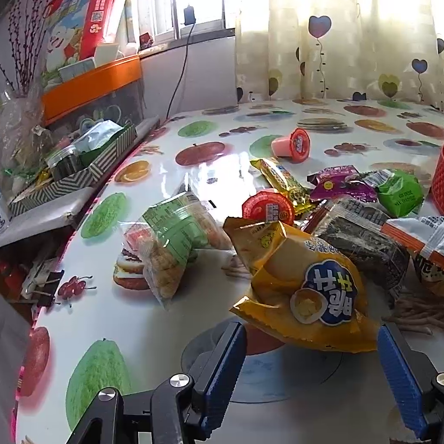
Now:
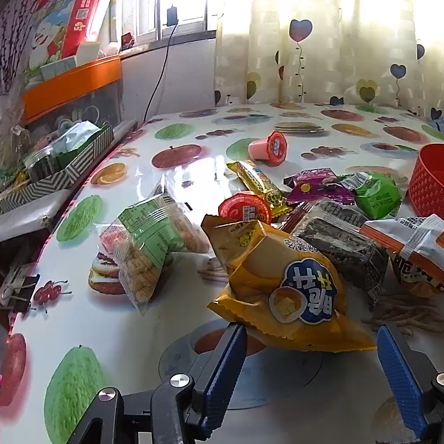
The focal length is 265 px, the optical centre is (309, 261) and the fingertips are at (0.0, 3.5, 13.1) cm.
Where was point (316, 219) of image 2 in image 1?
[338, 217]
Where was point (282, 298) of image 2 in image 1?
[302, 299]
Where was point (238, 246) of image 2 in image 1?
[259, 247]
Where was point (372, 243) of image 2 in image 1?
[393, 242]
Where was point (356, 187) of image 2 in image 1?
[378, 185]
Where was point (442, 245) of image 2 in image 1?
out of view
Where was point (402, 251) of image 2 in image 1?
[422, 251]
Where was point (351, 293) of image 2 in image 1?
[372, 291]
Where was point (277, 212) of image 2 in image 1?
[300, 210]
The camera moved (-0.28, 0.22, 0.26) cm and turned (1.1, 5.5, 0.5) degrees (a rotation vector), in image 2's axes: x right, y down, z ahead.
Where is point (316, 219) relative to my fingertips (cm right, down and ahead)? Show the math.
Match in image 1: (338, 217)
Lens distortion: small
Without the rotation = (338, 217) rotated by (-1.1, -5.5, -0.5) degrees = (312, 222)
Disparity in x = 312 - 316 = -4 px, too small to triangulate
Depth ≈ 19.9 cm
Right of the camera = (x - centre x) * depth / focal length = (316 - 309) * 19.9 / 265 = 0.5 cm
Down from the camera = (y - centre y) * depth / focal length = (219 - 261) * 19.9 / 265 = -3.2 cm
From the fingertips = (right, down, depth) - fingertips = (0.5, -3.2, 19.9) - (0.0, 3.5, 13.1) = (0.5, -6.7, 6.8) cm
Between the fingers? no
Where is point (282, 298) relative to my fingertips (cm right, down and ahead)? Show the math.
Match in image 1: (302, 299)
Lens distortion: small
Without the rotation = (302, 299) rotated by (-1.1, -5.5, -0.5) degrees = (277, 305)
Disparity in y = 305 - 298 = 7 px, too small to triangulate
Depth ≈ 14.0 cm
Right of the camera = (x - centre x) * depth / focal length = (282 - 309) * 14.0 / 265 = -1.4 cm
Down from the camera = (y - centre y) * depth / focal length = (298 - 261) * 14.0 / 265 = 2.0 cm
From the fingertips = (right, down, depth) - fingertips = (-1.4, 2.0, 14.0) - (0.0, 3.5, 13.1) = (-1.4, -1.5, 0.9) cm
Between the fingers? maybe
